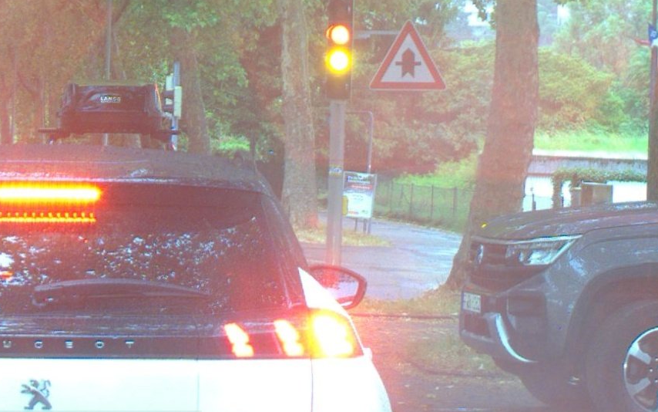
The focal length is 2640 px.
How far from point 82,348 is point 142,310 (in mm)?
162

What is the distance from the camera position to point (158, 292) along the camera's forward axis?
5.98 m

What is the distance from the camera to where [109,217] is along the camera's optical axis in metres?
6.23

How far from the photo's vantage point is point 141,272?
5.98 m

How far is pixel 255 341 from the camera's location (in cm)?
601

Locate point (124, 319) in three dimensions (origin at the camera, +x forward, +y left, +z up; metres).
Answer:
(6.00, 0.46, -0.26)

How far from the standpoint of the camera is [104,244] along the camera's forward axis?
19.6 ft

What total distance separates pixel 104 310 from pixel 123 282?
8cm

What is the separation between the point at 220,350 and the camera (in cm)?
610

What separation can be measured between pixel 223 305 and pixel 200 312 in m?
0.08

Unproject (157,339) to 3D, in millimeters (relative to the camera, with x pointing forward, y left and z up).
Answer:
(5965, 387, -301)

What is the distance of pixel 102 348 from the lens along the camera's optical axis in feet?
19.6

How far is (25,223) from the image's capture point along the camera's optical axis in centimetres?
595

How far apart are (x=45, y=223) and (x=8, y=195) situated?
0.11 metres

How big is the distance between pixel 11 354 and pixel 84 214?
0.50m

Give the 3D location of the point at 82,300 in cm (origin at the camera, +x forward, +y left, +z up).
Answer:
(596, 56, -21)

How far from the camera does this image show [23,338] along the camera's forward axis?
5939 mm

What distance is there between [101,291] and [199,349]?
269 mm
